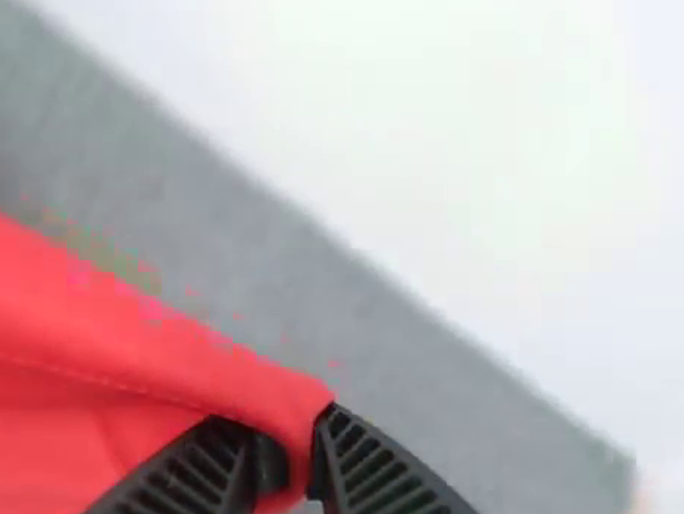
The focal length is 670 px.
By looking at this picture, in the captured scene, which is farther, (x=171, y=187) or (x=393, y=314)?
(x=393, y=314)

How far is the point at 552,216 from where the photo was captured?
460 millimetres

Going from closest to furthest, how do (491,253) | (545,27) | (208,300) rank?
(545,27)
(208,300)
(491,253)

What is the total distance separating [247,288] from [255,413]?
0.340 m

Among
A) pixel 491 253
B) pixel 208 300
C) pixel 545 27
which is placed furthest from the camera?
pixel 491 253

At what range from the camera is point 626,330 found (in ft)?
1.666

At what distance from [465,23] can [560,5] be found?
2.06 inches

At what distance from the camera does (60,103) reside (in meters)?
0.435

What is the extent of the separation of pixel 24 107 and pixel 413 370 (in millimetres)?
323

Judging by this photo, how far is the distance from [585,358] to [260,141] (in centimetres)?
30.9

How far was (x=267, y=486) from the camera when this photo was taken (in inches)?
4.86

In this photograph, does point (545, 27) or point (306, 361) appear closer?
point (545, 27)

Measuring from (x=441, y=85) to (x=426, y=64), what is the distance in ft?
0.051

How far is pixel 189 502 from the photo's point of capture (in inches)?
3.85

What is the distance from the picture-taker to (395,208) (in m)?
0.487

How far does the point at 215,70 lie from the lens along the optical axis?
1.510 ft

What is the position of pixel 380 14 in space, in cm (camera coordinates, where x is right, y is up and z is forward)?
(2.3, 14.4, 40.8)

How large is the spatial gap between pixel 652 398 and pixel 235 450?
520 mm

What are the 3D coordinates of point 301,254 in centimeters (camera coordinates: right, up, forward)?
(-3.0, 0.2, 49.9)

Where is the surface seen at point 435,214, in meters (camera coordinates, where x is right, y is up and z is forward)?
(0.067, 0.030, 0.482)

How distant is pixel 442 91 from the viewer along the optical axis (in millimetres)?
425

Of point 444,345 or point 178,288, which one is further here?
point 444,345

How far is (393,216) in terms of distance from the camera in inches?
19.37
